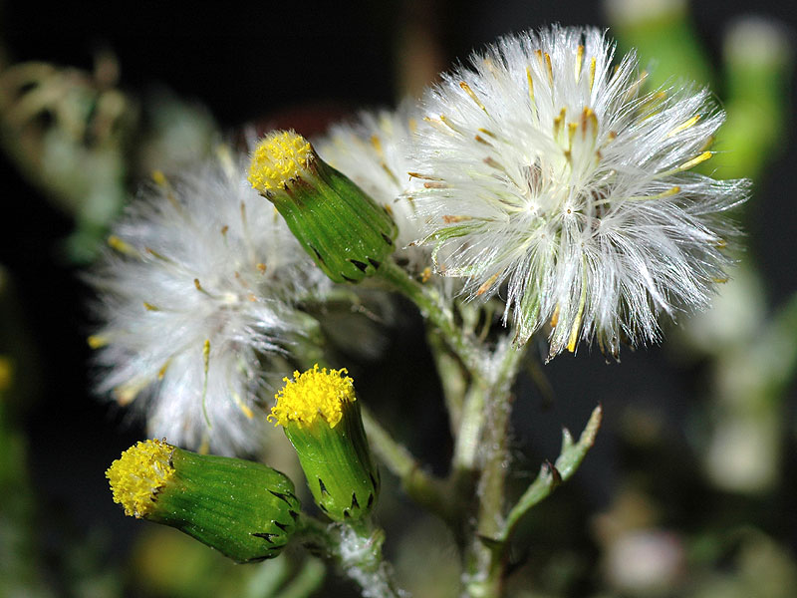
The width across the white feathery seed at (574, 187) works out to 18 millimetres.
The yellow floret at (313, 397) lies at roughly 62 millimetres from the camera.
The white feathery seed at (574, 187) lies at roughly 65 millimetres from the camera.
